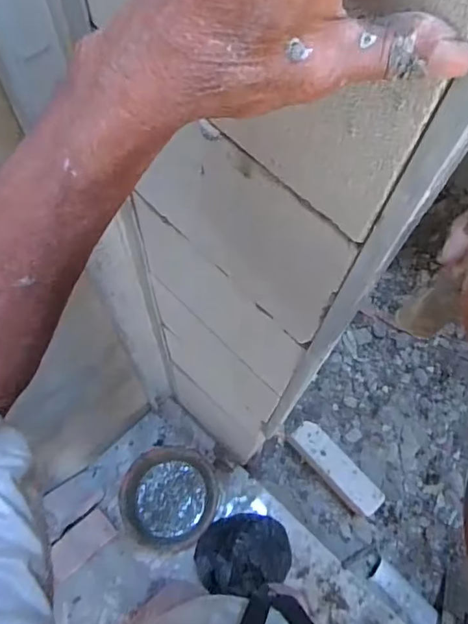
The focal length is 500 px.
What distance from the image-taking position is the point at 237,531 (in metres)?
1.26

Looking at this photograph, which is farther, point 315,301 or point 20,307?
point 315,301

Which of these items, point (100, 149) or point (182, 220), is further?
point (182, 220)

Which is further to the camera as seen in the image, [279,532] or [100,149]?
[279,532]

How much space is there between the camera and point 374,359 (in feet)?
5.50

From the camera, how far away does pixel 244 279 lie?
0.52 metres

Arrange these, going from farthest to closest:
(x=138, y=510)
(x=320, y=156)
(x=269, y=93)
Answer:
(x=138, y=510) > (x=320, y=156) > (x=269, y=93)

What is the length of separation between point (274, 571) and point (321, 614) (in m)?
0.18

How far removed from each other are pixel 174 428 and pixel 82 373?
0.55 metres

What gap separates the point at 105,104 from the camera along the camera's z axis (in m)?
0.19

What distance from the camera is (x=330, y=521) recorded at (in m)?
1.47

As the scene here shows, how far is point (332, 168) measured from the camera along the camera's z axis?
29.1cm

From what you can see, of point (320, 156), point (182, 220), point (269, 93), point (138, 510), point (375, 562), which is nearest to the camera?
point (269, 93)

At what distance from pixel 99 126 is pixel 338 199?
162 mm

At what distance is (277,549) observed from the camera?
50.05 inches

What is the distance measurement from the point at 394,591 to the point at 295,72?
1.52 m

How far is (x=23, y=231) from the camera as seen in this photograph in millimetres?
216

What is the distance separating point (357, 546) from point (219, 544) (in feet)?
1.47

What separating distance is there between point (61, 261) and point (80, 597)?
1.31 m

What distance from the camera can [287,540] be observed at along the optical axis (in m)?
1.33

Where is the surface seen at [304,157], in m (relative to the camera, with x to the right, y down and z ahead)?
(0.043, -0.096, 0.306)

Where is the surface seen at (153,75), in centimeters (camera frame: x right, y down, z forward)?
(-3.0, -8.8, 18.4)

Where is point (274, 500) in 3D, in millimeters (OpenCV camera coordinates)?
(117, 538, 1421)
